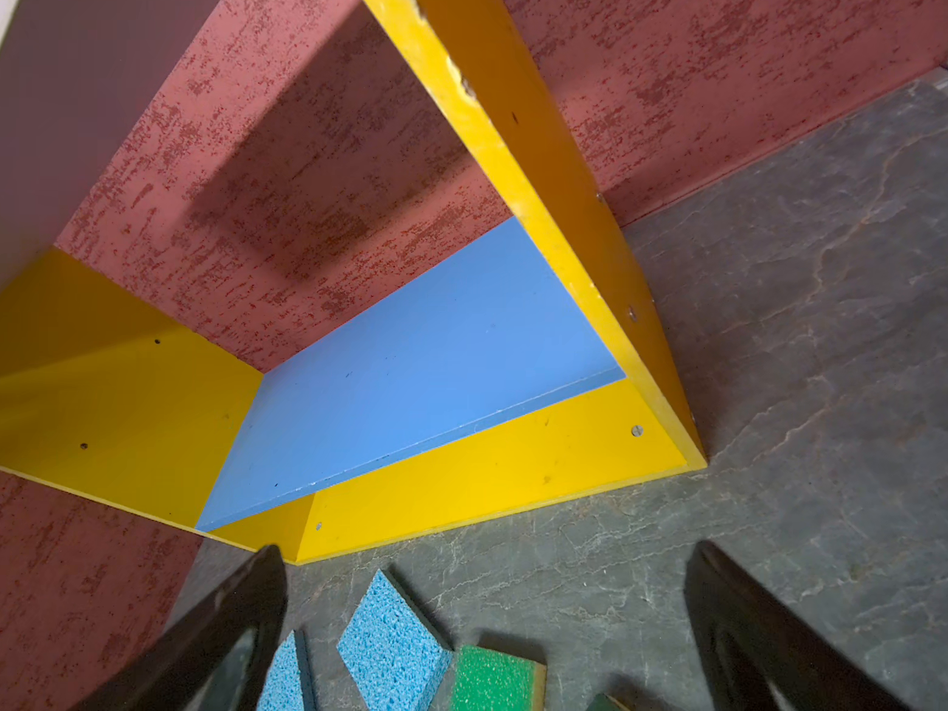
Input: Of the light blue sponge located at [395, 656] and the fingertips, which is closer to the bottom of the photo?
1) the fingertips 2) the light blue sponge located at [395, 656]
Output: 2) the light blue sponge located at [395, 656]
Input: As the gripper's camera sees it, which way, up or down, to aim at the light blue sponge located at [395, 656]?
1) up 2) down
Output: 2) down
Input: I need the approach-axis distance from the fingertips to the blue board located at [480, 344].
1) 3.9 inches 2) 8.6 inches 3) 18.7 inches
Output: 2) 8.6 inches
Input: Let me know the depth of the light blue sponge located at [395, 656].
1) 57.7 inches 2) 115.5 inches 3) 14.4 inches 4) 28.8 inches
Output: 3) 14.4 inches
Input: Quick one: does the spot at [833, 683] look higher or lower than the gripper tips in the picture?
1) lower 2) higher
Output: 1) lower
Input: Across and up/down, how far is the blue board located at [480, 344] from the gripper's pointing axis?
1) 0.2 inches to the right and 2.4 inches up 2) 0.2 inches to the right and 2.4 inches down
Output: 2) 0.2 inches to the right and 2.4 inches down
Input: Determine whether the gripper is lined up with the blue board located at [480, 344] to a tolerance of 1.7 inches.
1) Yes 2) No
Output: 2) No
